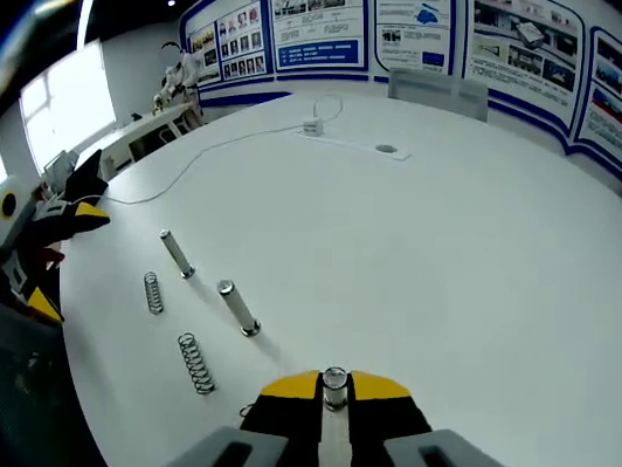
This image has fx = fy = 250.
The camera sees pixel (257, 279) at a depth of 22.7 cm.
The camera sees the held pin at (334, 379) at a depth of 10.0 cm.
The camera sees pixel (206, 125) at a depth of 77.5 cm.
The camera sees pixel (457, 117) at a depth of 68.4 cm.
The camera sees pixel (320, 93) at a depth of 101.7 cm.
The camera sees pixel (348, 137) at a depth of 49.6 cm.
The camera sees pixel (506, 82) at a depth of 113.3 cm.
